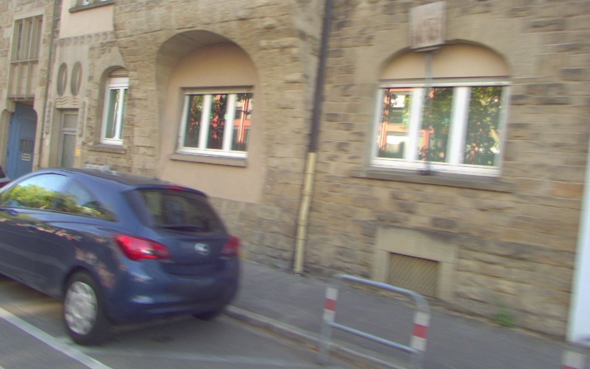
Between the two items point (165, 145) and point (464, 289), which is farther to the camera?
point (165, 145)

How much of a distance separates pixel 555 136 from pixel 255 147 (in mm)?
4697

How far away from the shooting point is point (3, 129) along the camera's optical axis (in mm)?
14384

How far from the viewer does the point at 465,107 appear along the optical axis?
6860mm

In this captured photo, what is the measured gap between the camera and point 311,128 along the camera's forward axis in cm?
783

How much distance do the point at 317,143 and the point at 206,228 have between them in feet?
12.3

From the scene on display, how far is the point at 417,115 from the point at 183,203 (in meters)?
4.30

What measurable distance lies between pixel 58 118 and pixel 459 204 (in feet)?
36.8

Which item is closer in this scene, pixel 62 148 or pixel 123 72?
pixel 123 72

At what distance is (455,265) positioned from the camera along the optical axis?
6.48m

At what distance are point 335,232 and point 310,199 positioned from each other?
0.71m

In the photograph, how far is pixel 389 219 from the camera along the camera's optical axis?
7078mm

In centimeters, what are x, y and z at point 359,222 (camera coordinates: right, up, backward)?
(103, -58, -729)

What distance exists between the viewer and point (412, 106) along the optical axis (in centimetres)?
726

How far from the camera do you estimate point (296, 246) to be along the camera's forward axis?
7.73 metres

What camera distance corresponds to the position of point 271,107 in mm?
7951

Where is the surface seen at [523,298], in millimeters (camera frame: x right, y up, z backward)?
(2962, -1428, -5989)

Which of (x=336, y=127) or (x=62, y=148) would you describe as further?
(x=62, y=148)

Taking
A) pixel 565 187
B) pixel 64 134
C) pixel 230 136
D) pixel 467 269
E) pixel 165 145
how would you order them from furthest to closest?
pixel 64 134, pixel 165 145, pixel 230 136, pixel 467 269, pixel 565 187

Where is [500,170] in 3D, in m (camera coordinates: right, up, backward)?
(2.89, 0.19, -6.51)

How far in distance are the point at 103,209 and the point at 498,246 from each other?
499 centimetres

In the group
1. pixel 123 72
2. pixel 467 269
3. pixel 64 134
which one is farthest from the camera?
pixel 64 134

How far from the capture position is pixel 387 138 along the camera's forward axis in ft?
25.6
